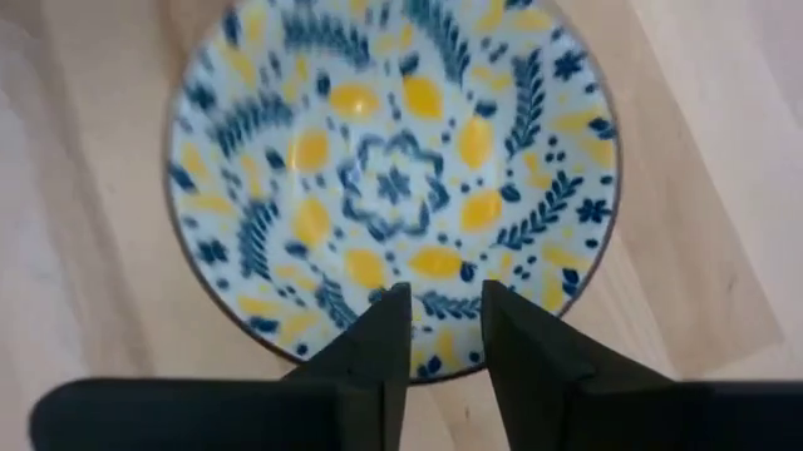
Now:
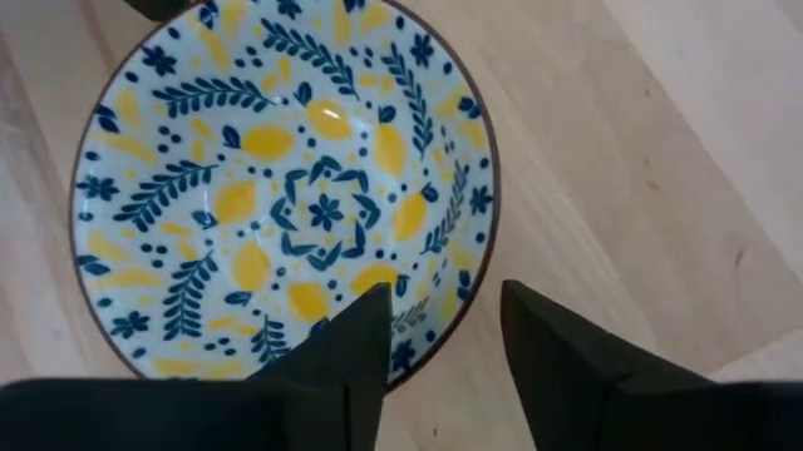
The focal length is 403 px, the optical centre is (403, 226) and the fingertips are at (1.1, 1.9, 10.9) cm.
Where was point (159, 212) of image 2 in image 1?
[242, 141]
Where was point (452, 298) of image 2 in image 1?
[557, 293]
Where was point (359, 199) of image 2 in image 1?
[430, 182]
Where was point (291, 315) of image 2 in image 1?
[347, 278]
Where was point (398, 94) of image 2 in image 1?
[510, 95]
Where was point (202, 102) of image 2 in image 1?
[315, 41]
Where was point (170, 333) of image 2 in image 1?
[245, 270]
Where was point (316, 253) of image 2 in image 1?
[377, 223]
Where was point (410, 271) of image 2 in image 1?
[478, 260]
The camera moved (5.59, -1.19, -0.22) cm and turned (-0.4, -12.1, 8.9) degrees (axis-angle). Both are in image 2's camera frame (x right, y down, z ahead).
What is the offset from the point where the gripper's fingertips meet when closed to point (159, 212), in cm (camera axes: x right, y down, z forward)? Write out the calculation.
Same point in image 1: (242, 141)
Lens distortion: small
Without the rotation = (242, 141) rotated by (0.4, 12.1, -8.9) degrees = (323, 161)
Parallax in x = 323 - 159 = 164 px
Pixels from centre = 323 - 403 = -80 px
Depth = (focal length * move right - pixels from centre * move ahead) / parallax = (403 * 5.59 - (-80) * (-0.22)) / 164 = (2252.77 - 17.6) / 164 = 2235.17 / 164 = 13.6 cm
Right of the camera = (x - centre x) * depth / focal length = (159 - 403) * 13.6 / 403 = -8.2 cm
Down from the camera = (y - centre y) * depth / focal length = (212 - 226) * 13.6 / 403 = -0.5 cm
From the fingertips = (right, down, depth) - fingertips = (-8.2, -0.5, 13.6) - (1.1, 1.9, 10.9) = (-9.3, -2.4, 2.7) cm
If I closed now, would that point be between the fingertips? no
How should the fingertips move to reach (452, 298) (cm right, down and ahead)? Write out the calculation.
Same point in image 1: (557, 293)
Lens distortion: small
Without the rotation = (557, 293) rotated by (0.4, 12.1, -8.9) degrees = (674, 263)
Parallax in x = 674 - 452 = 222 px
Pixels from centre = 674 - 403 = 271 px
Depth = (focal length * move right - pixels from centre * move ahead) / parallax = (403 * 5.59 - 271 * (-0.22)) / 222 = (2252.77 - (-59.62)) / 222 = 2312.39 / 222 = 10.4 cm
Right of the camera = (x - centre x) * depth / focal length = (452 - 403) * 10.4 / 403 = 1.3 cm
Down from the camera = (y - centre y) * depth / focal length = (298 - 226) * 10.4 / 403 = 1.9 cm
From the fingertips = (right, down, depth) - fingertips = (1.3, 1.9, 10.4) - (1.1, 1.9, 10.9) = (0.2, 0.0, -0.5) cm
If I closed now, would that point be between the fingertips? yes
